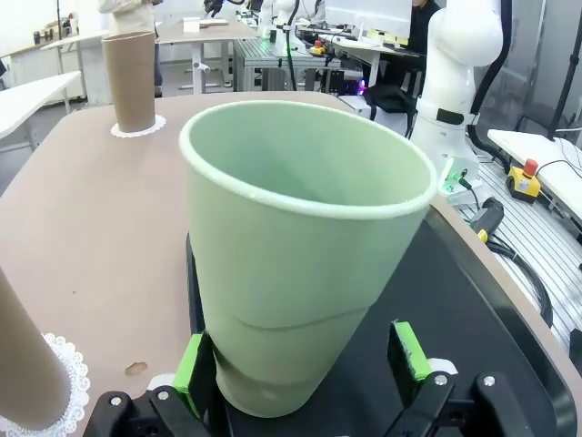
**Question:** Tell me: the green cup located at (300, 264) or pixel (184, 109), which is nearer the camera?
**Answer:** the green cup located at (300, 264)

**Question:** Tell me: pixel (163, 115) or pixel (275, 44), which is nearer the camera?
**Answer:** pixel (163, 115)

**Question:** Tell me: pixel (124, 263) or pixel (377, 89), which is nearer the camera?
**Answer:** pixel (124, 263)

